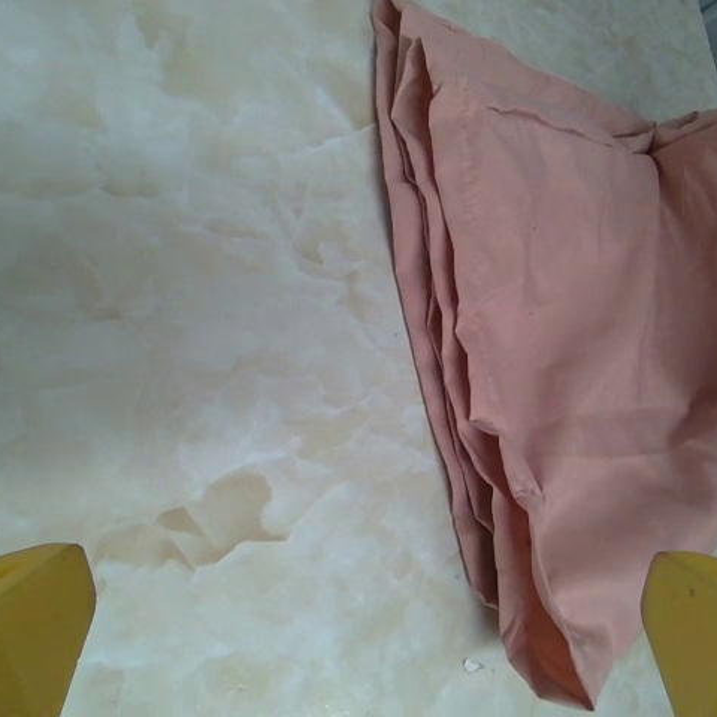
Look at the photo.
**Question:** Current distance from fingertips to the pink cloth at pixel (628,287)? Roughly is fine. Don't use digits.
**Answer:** Three hundred thirty-one millimetres

